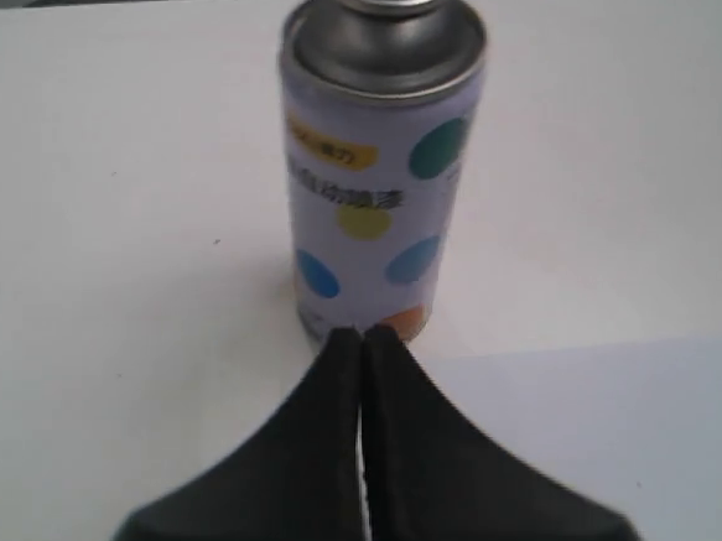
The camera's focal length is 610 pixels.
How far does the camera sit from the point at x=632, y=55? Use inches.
15.2
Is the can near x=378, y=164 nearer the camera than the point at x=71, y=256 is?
Yes
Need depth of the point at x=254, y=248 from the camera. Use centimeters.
28.5
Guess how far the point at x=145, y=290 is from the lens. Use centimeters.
27.1
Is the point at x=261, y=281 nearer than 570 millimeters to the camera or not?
Yes
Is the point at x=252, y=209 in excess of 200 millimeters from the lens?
Yes
